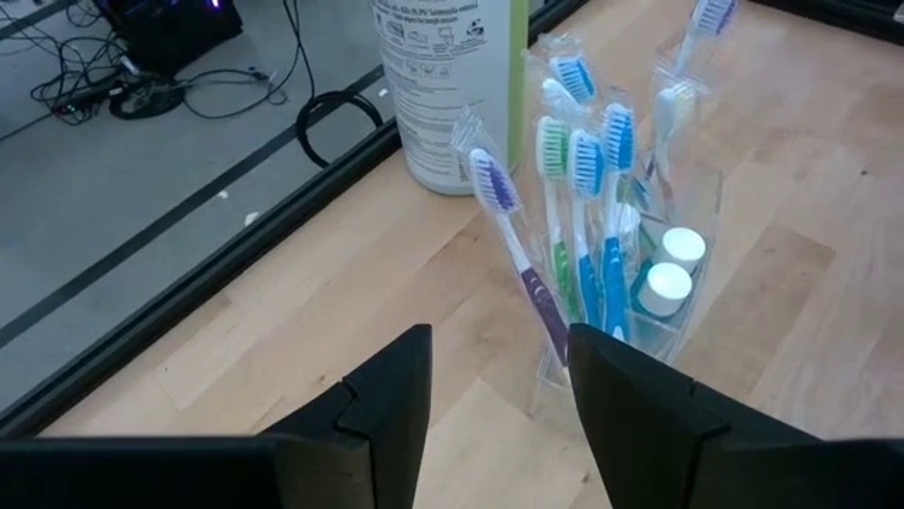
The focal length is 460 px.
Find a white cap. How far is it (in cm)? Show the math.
Pixel: (667, 289)
Edge pixels: (650, 311), (680, 266)
Size in pixels = √((680 − 650)² + (311 − 266)²) = 54 px
True size ≈ 2.8 cm
Depth = focal length × true size ÷ size in pixels = 460 × 2.8 ÷ 54 = 23.9 cm
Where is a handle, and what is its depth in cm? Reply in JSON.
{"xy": [538, 291], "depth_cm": 23.1}
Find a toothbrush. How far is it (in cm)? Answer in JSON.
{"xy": [497, 192], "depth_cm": 20.2}
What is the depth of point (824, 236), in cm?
34.9
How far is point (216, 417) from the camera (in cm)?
31.8
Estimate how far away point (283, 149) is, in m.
1.680
